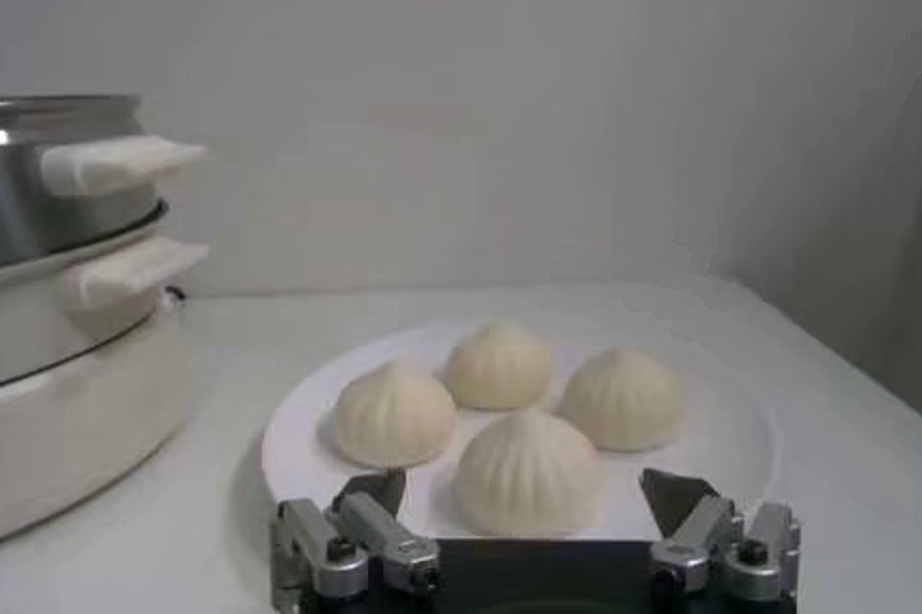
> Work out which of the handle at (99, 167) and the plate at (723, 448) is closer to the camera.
handle
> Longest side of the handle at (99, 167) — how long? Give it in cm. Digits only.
9.3
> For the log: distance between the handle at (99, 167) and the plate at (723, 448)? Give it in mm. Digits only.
382
